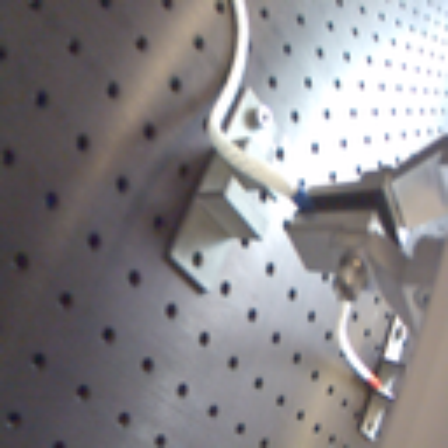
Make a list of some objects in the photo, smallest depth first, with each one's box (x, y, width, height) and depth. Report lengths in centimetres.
silver metal bracket: [168, 91, 108, 199]; 18.1 cm
small metal plate: [360, 396, 25, 45]; 30.9 cm
silver metal bracket: [360, 315, 50, 126]; 30.9 cm
small metal plate: [385, 315, 25, 49]; 33.4 cm

